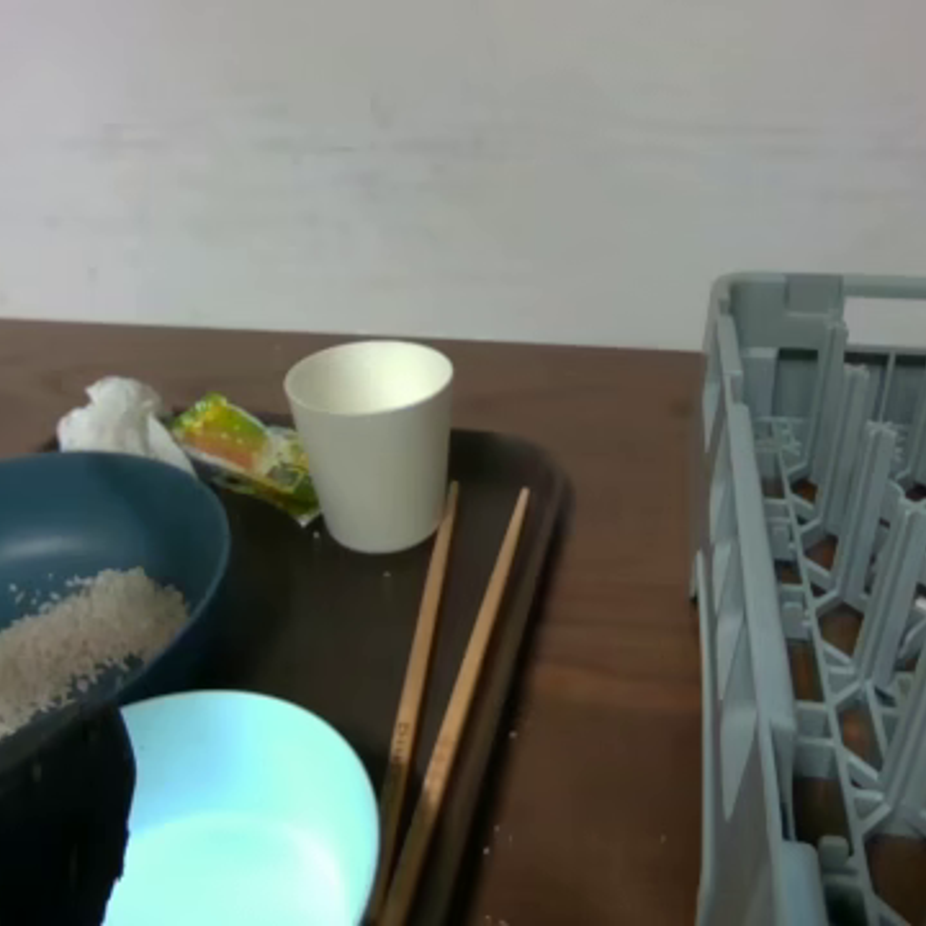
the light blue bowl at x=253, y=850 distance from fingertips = 210 mm.
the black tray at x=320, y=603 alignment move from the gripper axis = 93 mm to the left, then 140 mm down.
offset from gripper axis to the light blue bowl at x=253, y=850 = 88 mm to the left, then 151 mm down.
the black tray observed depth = 369 mm.
